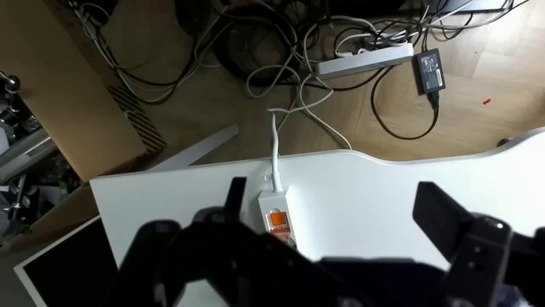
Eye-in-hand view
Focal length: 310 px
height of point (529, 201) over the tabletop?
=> Relative to the tabletop, the height of point (529, 201) is 0.0 centimeters.
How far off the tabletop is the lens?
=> The lens's height over the tabletop is 46.3 centimeters.
